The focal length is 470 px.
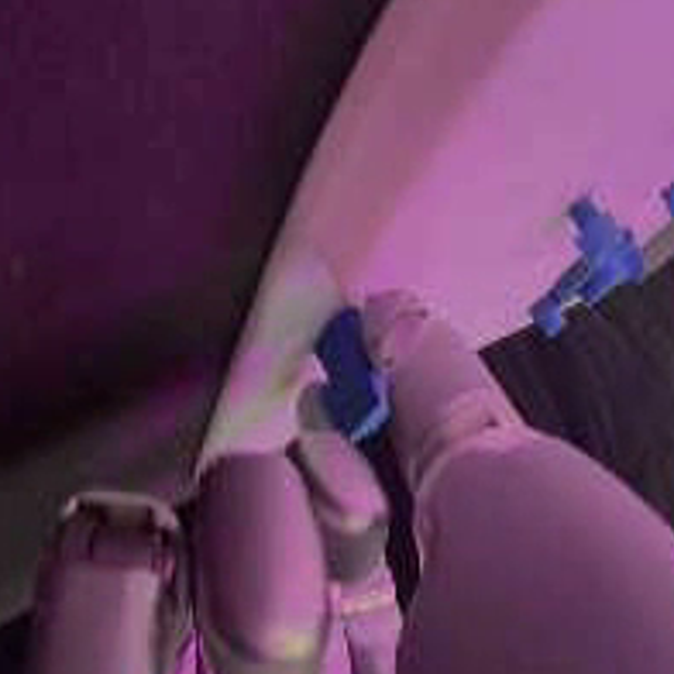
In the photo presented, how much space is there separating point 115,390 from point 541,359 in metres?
1.002

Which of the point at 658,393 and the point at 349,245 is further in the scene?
the point at 658,393

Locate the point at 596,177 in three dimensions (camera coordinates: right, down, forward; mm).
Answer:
(70, -40, 117)

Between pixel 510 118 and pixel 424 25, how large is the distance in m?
0.019

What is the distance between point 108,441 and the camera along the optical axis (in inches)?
4.68

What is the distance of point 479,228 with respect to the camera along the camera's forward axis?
0.106 m

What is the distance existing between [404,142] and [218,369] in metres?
0.077

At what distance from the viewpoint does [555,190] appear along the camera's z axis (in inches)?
4.33

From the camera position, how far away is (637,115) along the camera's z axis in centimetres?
9.4

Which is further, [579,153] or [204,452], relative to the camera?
[204,452]

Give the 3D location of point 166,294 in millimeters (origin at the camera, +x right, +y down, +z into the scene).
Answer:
(-34, -8, 93)

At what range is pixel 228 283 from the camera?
104 mm

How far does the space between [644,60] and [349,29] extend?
0.054 meters

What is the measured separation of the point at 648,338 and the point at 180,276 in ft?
5.535

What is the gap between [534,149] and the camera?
0.085 m

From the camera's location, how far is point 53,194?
0.060 meters

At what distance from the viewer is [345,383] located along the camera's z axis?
12.5cm

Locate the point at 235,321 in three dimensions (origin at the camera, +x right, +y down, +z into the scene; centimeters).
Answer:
(-2.5, -0.4, 11.6)

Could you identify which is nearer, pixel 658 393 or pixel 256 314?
pixel 256 314

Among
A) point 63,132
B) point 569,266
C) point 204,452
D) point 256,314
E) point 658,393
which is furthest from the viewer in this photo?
point 658,393

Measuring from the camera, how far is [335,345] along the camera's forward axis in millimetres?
131

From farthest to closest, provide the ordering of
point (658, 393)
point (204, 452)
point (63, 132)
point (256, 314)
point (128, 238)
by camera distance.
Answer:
point (658, 393), point (204, 452), point (256, 314), point (128, 238), point (63, 132)

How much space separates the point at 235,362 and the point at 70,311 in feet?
0.172
